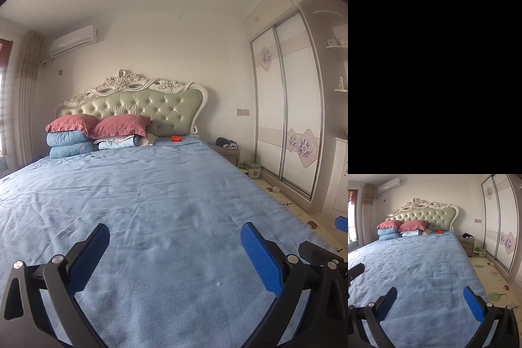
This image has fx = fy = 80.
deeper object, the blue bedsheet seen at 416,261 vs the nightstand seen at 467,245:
The nightstand
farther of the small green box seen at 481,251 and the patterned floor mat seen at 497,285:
The small green box
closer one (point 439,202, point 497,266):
Point 497,266
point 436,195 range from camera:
1.63 m
